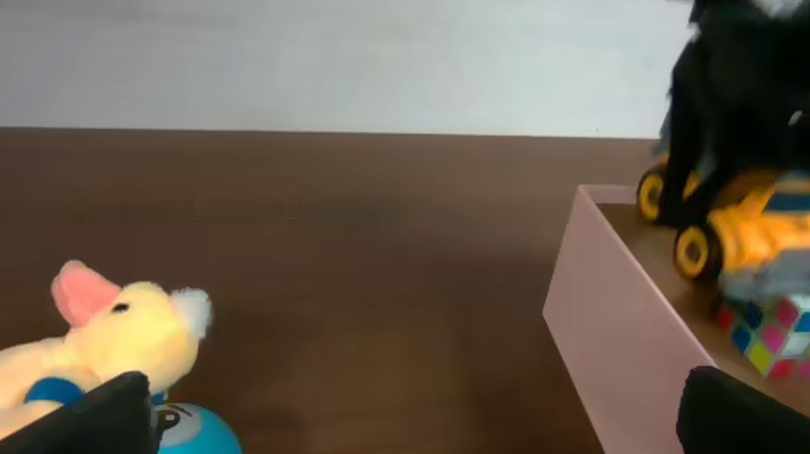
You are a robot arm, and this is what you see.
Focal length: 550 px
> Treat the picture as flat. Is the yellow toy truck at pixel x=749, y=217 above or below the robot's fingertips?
In the picture, the yellow toy truck at pixel x=749, y=217 is above the robot's fingertips.
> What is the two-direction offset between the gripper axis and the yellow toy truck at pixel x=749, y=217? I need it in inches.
It's 7 inches right and 2 inches down.
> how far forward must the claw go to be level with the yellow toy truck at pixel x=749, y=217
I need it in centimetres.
18 centimetres more.
